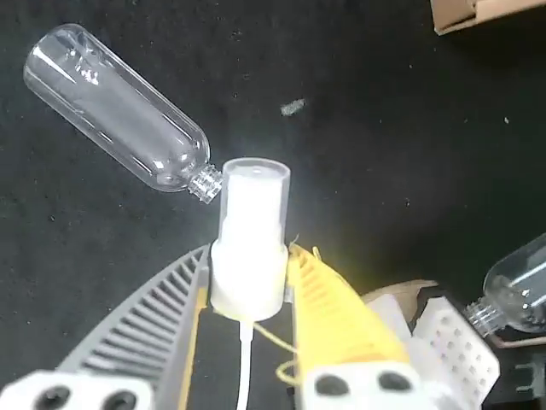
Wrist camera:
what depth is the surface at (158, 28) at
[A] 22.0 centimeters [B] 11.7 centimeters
A
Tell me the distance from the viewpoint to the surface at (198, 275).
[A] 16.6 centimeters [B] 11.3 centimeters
B
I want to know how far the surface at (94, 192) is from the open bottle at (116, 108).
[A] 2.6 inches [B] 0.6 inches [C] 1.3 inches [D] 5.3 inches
A
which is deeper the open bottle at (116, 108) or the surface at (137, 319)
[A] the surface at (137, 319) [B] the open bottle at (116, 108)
B
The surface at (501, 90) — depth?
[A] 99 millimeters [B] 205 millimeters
B
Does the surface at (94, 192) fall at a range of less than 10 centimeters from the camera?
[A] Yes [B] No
B
